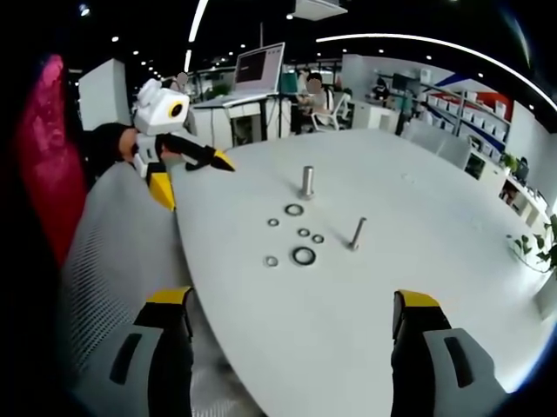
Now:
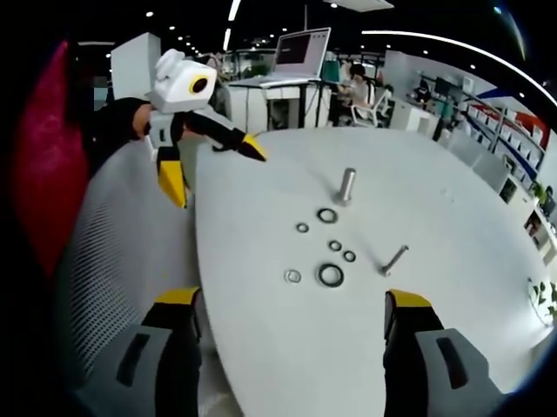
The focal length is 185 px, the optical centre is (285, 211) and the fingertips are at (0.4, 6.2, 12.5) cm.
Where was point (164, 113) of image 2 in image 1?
[148, 135]
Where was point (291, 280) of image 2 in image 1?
[270, 265]
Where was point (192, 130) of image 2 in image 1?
[170, 150]
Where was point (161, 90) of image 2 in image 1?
[144, 115]
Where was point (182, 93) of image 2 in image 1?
[162, 117]
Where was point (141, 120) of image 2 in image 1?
[127, 142]
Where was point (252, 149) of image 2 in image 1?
[223, 162]
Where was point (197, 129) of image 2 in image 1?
[175, 149]
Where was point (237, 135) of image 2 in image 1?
[208, 151]
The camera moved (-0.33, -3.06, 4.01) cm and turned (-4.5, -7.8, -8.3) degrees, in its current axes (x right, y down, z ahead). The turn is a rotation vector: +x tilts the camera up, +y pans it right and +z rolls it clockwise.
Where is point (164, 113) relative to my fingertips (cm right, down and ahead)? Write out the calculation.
Same point in image 1: (148, 135)
Lens distortion: too large to triangulate
Depth by eye ≈ 15.4 cm
Right of the camera ≈ -13.7 cm
Down from the camera ≈ -11.2 cm
From the fingertips = (right, down, depth) - fingertips = (-13.7, -11.2, 15.4) - (0.4, 6.2, 12.5) = (-14.1, -17.4, 2.9) cm
Would closing now pinch that exact spot? no
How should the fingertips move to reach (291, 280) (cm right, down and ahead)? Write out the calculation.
Same point in image 1: (270, 265)
Lens distortion: too large to triangulate
Depth by eye ≈ 21.1 cm
Right of the camera ≈ 0.8 cm
Down from the camera ≈ 8.3 cm
From the fingertips = (right, down, depth) - fingertips = (0.8, 8.3, 21.1) - (0.4, 6.2, 12.5) = (0.4, 2.1, 8.6) cm
Would closing now pinch that exact spot? no
